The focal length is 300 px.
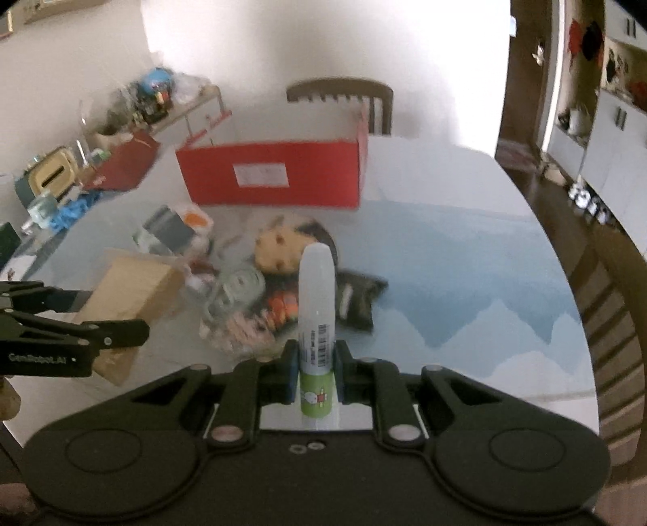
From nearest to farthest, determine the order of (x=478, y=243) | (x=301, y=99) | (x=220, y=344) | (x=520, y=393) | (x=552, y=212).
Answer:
(x=520, y=393) < (x=220, y=344) < (x=478, y=243) < (x=301, y=99) < (x=552, y=212)

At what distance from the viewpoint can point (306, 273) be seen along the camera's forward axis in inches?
4.49

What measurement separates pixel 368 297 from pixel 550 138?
9.256 ft

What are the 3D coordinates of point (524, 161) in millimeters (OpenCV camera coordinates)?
(1617, -950, 1848)

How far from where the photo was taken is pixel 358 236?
367mm

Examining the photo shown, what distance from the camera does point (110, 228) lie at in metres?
0.426

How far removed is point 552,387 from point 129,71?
1.383m

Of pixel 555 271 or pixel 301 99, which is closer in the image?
pixel 555 271

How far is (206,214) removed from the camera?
413mm

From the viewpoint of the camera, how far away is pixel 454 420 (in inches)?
2.40

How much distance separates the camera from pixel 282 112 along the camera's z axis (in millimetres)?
498

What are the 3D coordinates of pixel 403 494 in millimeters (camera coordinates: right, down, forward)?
(14, 36, 41)

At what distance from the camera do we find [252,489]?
0.043 m

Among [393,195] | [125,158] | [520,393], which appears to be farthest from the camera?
[125,158]

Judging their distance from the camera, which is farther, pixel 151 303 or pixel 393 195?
pixel 393 195

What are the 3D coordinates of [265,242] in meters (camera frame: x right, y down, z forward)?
(-0.056, -0.042, 0.318)

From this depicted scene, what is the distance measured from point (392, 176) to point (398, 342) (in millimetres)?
302

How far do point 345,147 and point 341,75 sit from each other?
89.8cm

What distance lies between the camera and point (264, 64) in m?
0.961

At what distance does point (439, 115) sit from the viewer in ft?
3.303

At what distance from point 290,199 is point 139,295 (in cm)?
25.0

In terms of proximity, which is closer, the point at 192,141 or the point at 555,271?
the point at 555,271

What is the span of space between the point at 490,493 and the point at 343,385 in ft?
0.210
